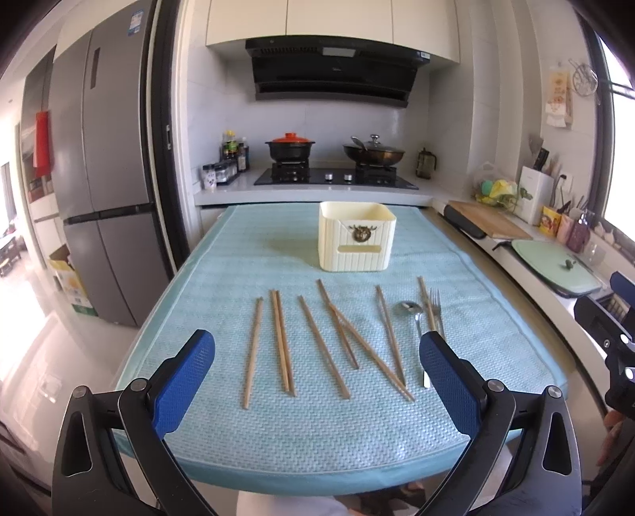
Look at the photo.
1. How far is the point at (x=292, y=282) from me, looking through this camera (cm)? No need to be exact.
around 51 cm
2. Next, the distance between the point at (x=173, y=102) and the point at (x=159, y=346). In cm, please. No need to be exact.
around 83 cm
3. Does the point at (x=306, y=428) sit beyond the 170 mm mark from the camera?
yes
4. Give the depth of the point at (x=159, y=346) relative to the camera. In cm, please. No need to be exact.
around 33 cm
